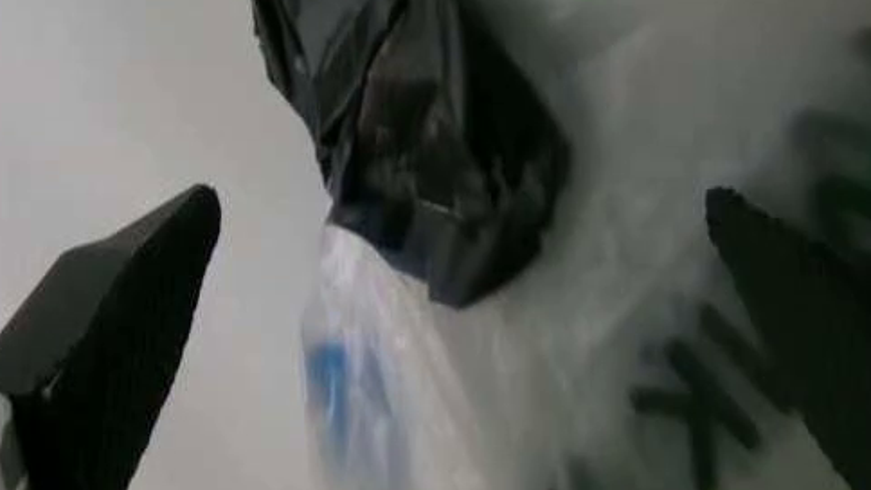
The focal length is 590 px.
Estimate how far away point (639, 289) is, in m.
0.15
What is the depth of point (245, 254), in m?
0.28
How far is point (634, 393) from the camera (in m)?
0.16
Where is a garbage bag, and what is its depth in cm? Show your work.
Location: (443, 154)
Endpoints: (312, 135), (488, 33)
Apparent size = √((488 - 312)² + (135 - 33)²) = 203 px
Actual size ≈ 6.1 cm
Depth = focal length · actual size / apparent size = 590 · 6.1 / 203 = 17.7 cm
